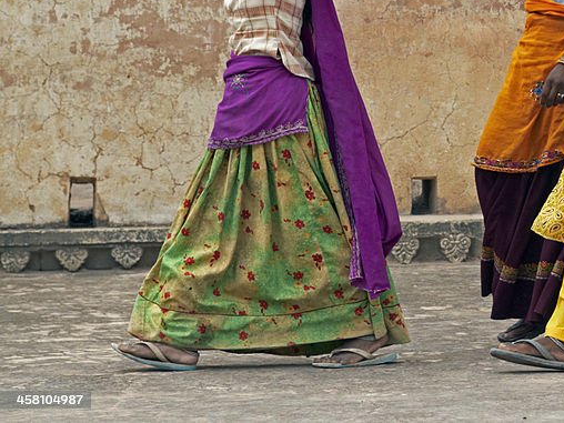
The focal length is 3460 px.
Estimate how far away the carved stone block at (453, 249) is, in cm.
1640.6
